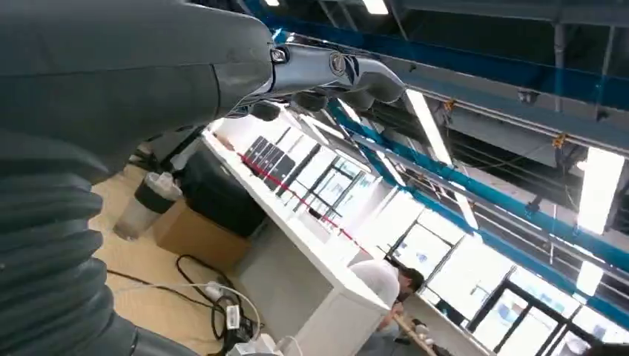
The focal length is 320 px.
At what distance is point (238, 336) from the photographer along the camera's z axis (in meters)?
0.503

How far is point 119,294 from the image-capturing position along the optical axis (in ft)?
1.724

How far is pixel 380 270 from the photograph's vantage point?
2313 mm

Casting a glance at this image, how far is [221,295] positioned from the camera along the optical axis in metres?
0.752
